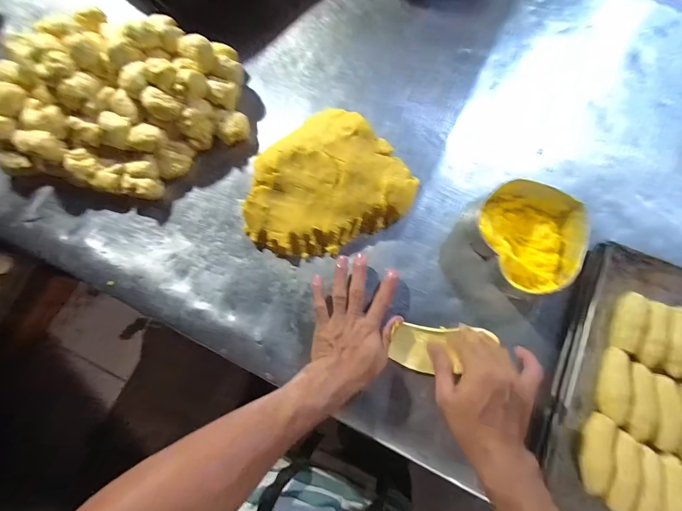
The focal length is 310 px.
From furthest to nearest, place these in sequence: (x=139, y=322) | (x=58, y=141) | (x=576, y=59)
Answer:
(x=139, y=322) > (x=576, y=59) > (x=58, y=141)

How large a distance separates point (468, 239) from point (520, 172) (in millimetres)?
160

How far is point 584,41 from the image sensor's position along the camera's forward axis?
1.838ft

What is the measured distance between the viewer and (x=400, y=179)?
0.458m

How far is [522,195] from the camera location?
478 mm

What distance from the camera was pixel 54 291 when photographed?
1213 mm

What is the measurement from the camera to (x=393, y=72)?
22.00 inches

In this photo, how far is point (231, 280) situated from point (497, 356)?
1.261 ft

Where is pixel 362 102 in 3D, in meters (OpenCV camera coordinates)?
(0.038, -0.269, 0.547)

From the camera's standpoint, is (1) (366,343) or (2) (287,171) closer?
(1) (366,343)

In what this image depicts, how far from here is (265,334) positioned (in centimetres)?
45.6

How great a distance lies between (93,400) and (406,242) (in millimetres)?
1852

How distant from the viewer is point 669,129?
52.9 cm

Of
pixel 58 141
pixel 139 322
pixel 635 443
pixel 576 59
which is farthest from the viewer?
pixel 139 322

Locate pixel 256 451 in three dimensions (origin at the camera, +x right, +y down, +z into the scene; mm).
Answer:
(-81, 189, 300)

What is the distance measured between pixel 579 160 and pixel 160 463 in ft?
2.283

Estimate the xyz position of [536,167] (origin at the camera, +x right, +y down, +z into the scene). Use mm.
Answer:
(326, -147, 522)

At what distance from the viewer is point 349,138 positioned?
1.499 ft

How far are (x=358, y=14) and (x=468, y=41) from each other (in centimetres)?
21.0

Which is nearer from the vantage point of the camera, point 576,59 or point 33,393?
point 576,59

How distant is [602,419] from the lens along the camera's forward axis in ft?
1.274

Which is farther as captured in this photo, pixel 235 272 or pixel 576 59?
pixel 576 59

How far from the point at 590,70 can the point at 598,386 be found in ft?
1.743
